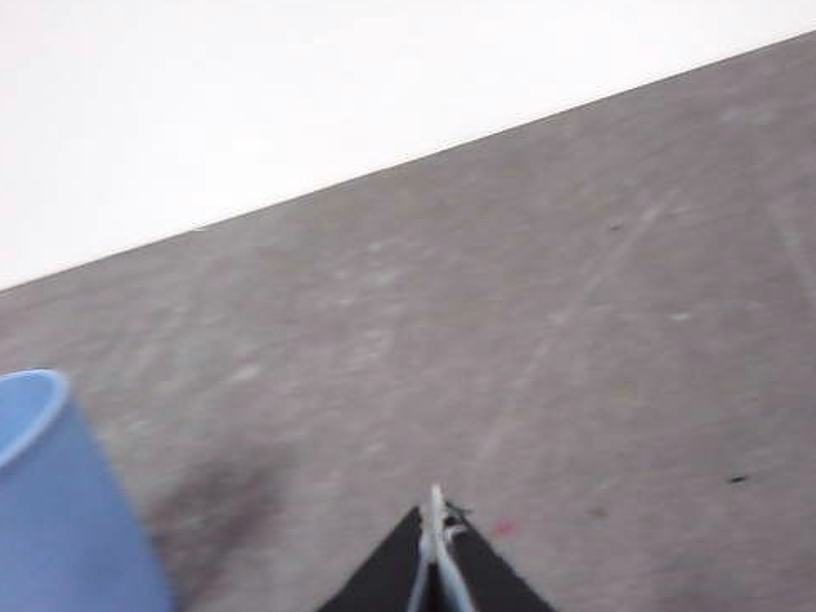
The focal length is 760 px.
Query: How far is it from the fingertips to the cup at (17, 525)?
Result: 18 cm.
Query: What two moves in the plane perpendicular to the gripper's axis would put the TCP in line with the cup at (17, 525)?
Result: 14 cm to the left, 6 cm down.
